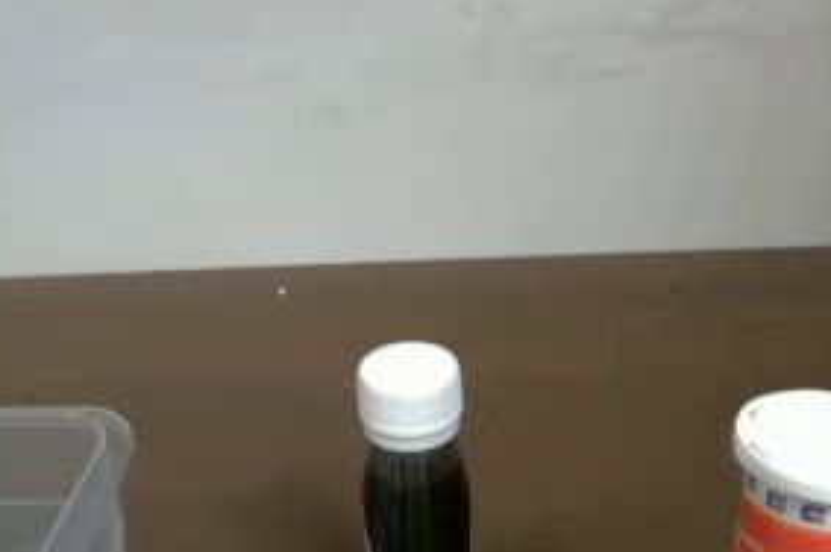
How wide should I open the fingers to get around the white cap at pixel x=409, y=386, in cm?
About 2.9 cm.

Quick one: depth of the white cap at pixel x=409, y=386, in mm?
About 267 mm.

